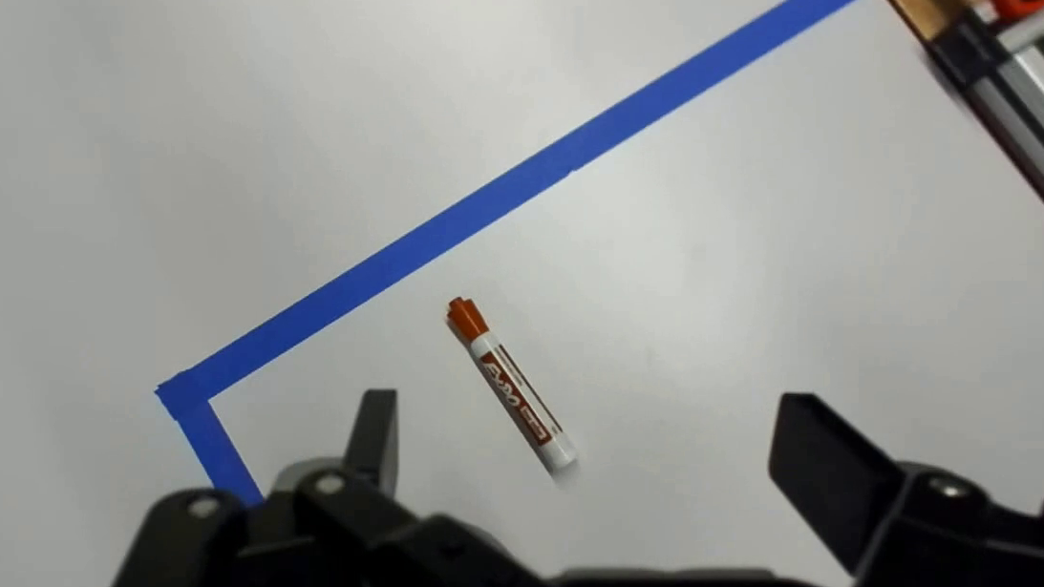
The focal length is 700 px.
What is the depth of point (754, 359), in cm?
42.4
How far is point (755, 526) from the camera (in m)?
0.414
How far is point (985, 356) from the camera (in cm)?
41.1
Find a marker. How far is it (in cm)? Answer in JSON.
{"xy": [513, 390], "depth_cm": 42.8}
